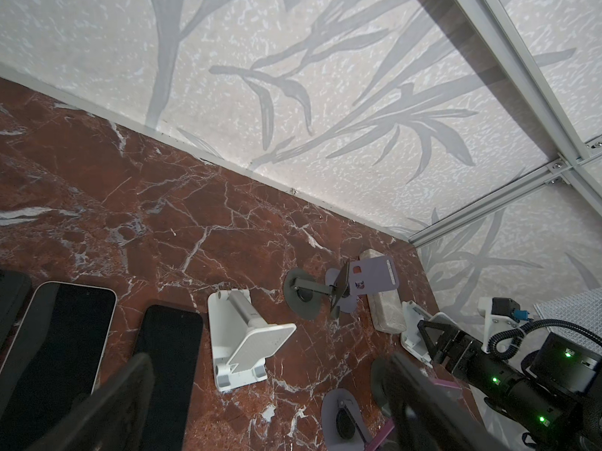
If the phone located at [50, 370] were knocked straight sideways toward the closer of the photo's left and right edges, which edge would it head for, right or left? left
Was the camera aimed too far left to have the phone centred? no
